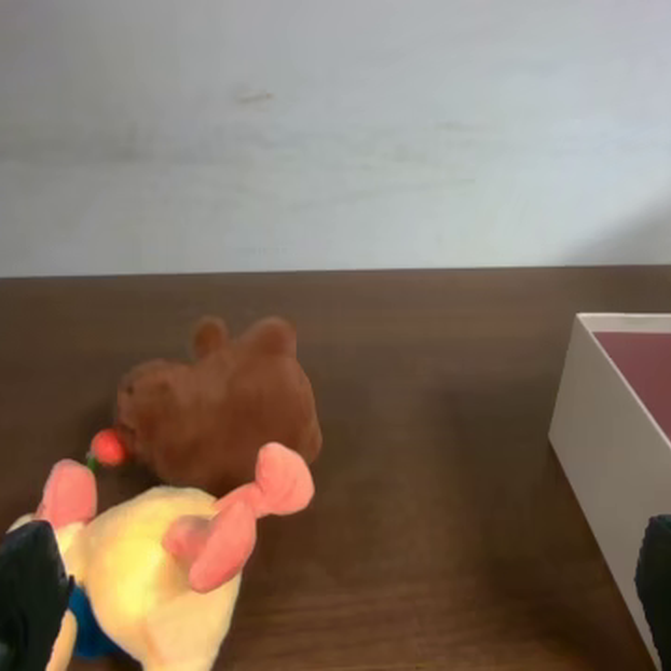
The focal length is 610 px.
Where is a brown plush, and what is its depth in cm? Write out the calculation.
Position in the image: (226, 403)
Edge pixels: (121, 443), (302, 372)
Apparent size = sqrt((302 - 121)**2 + (443 - 372)**2) = 194 px
Actual size ~ 11.1 cm
Distance = focal length * actual size / apparent size = 610 * 11.1 / 194 = 34.9 cm
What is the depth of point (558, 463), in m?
0.376
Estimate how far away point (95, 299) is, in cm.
55.9
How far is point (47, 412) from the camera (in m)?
0.409
